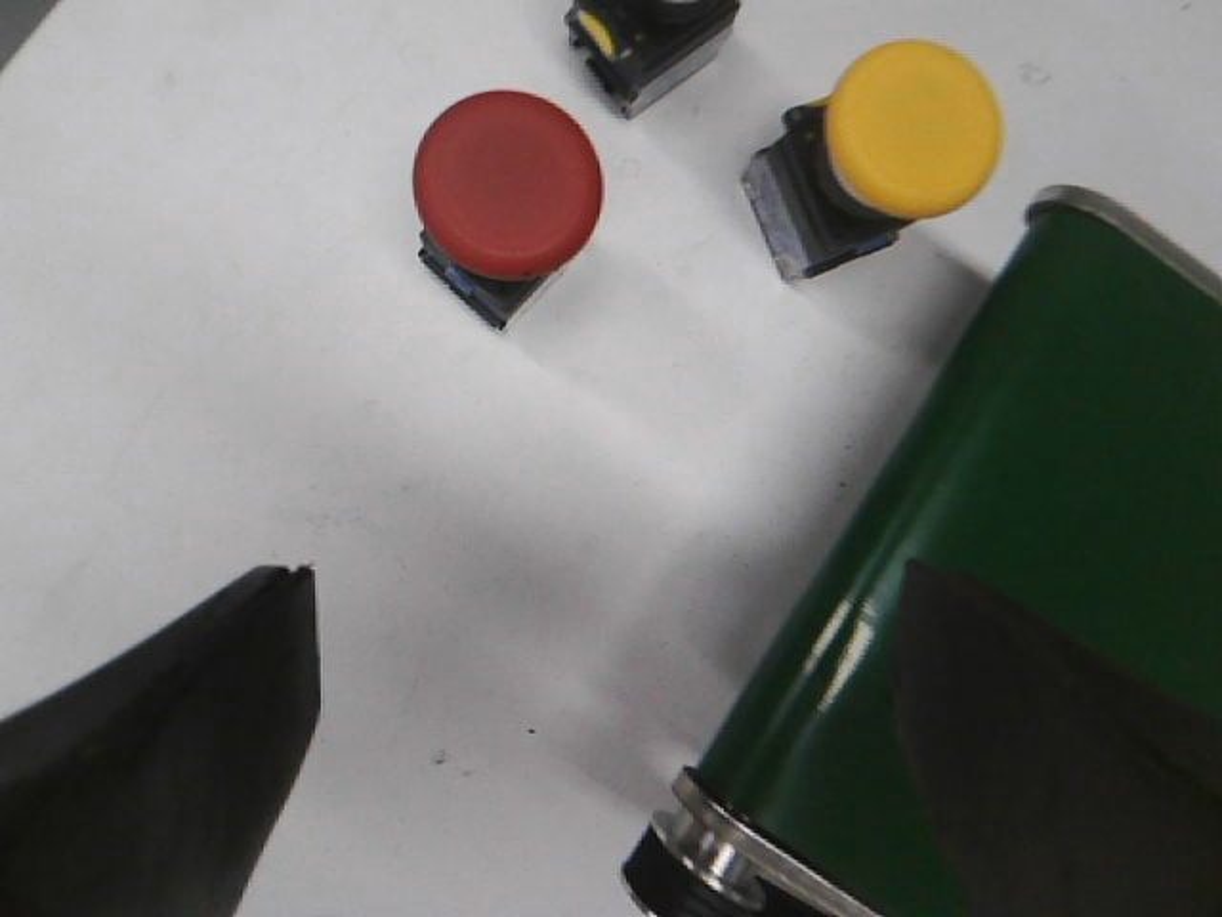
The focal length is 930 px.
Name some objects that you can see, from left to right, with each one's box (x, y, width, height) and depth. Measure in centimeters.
1. black plastic part: [0, 567, 319, 350]; 7.4 cm
2. red push button: [414, 92, 189, 189]; 18.6 cm
3. black plastic part: [418, 233, 130, 98]; 22.8 cm
4. black plastic part: [745, 105, 164, 174]; 23.8 cm
5. yellow push button: [827, 40, 177, 180]; 19.8 cm

